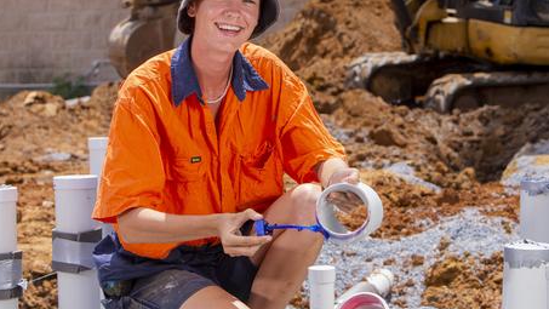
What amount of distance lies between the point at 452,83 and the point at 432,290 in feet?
21.2

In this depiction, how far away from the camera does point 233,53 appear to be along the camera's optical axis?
404 centimetres

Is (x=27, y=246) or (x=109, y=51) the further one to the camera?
(x=109, y=51)

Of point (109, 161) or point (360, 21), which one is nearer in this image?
point (109, 161)

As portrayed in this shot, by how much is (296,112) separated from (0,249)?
104 centimetres

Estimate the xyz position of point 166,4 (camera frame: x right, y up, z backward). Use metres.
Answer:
(-1.01, 1.41, -12.19)

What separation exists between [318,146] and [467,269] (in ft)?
8.20

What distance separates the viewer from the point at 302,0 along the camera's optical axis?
18489 mm

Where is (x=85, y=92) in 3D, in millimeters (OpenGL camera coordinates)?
(-2716, 889, -18568)

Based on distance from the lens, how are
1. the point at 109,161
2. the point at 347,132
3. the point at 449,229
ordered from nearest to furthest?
the point at 109,161 → the point at 449,229 → the point at 347,132

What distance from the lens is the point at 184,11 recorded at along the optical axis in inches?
161

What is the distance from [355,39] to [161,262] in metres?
12.8

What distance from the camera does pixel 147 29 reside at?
1208cm

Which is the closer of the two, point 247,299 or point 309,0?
point 247,299

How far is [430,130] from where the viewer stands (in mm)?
11646

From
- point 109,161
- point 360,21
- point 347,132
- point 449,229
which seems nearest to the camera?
point 109,161

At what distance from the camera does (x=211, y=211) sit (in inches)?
159

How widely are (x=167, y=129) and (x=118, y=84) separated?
11.0 meters

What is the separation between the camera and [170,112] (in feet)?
13.0

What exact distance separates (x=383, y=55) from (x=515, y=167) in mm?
4803

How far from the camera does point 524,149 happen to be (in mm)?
10728

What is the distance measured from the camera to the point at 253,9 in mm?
4007

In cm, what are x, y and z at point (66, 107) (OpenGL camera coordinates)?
(-233, 53, -1444)
